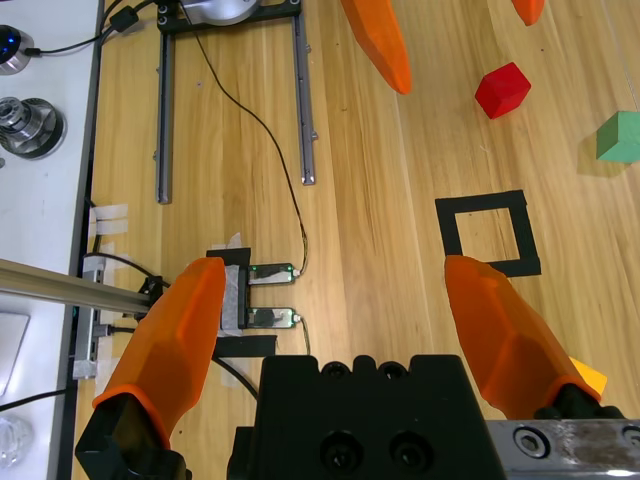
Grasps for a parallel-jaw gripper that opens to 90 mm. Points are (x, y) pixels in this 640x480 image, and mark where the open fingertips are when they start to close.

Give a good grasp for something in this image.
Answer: [[478, 78], [516, 117]]

